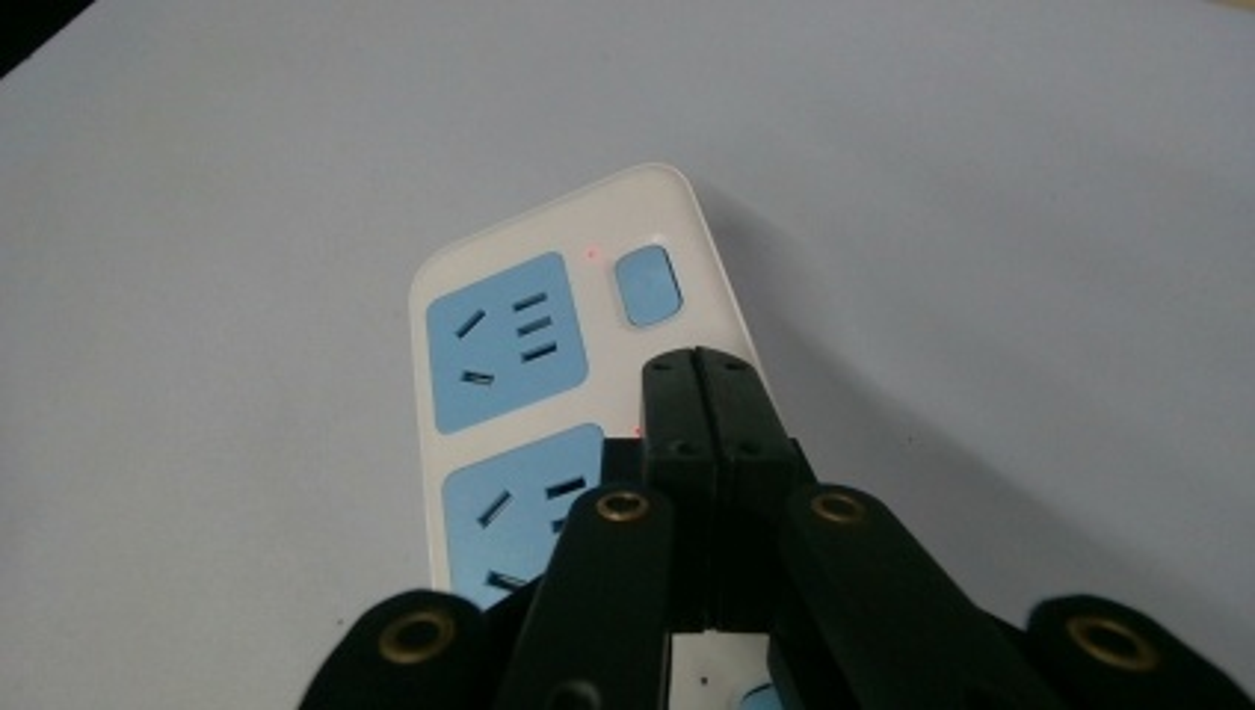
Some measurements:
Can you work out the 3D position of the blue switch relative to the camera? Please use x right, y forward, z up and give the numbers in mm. (4, 130, 15)
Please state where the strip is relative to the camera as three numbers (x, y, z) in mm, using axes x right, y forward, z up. (-24, 129, -9)
